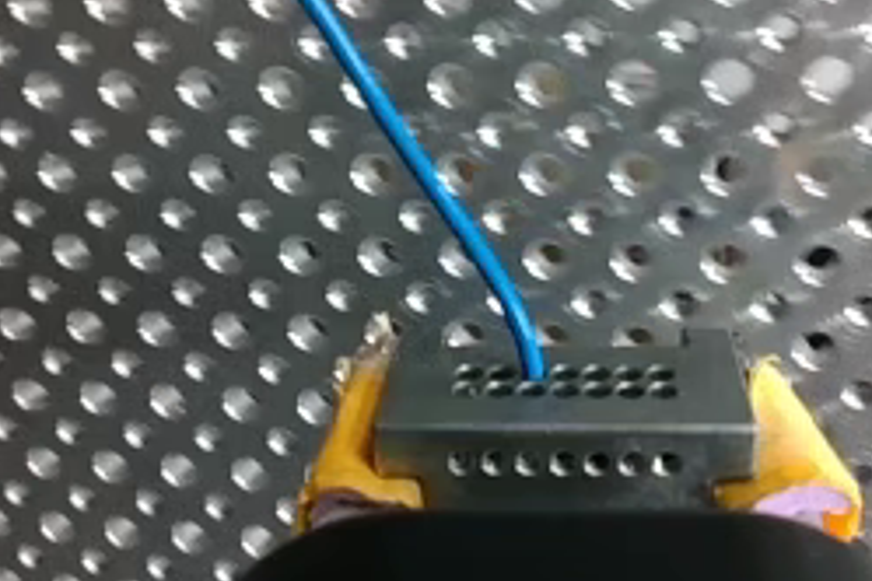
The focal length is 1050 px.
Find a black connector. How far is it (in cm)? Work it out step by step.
Position in the image: (565, 404)
Opposite edges: (376, 417), (751, 421)
Apparent size = √((751 − 376)² + (421 − 417)²) = 375 px
True size ≈ 4.3 cm
Distance = focal length × true size / apparent size = 1050 × 4.3 / 375 = 12.0 cm
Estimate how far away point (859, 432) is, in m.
0.238
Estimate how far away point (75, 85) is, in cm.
24.9
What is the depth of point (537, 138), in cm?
23.1
